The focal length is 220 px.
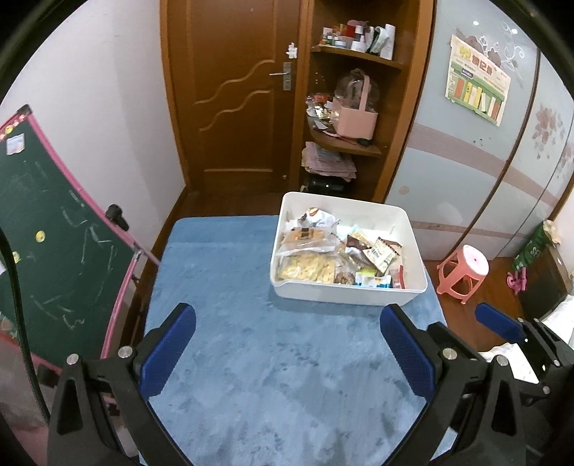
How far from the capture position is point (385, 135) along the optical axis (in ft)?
2.47

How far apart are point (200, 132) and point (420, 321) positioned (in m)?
1.56

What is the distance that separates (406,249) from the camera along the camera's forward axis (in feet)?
1.51

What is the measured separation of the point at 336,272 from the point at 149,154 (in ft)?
3.98

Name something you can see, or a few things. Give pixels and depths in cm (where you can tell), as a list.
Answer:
- snack packets (372, 251): 44.3 cm
- chalkboard (47, 251)
- white bin (344, 299): 40.4 cm

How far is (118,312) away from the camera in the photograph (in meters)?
0.50

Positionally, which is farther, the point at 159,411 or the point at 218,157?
the point at 218,157

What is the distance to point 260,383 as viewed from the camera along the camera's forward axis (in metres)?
0.32

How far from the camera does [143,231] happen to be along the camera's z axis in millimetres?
1093

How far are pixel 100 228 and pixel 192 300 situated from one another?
0.41 meters

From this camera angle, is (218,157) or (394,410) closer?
(394,410)

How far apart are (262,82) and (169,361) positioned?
1396 mm

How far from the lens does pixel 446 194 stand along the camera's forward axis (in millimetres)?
885

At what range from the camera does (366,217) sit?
0.53 m

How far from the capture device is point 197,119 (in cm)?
121.4

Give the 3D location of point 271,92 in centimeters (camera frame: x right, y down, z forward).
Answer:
(-8.5, -89.9, 109.9)

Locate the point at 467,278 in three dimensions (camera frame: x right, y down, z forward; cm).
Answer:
(131.3, 25.9, 117.6)

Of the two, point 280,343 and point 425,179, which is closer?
point 280,343
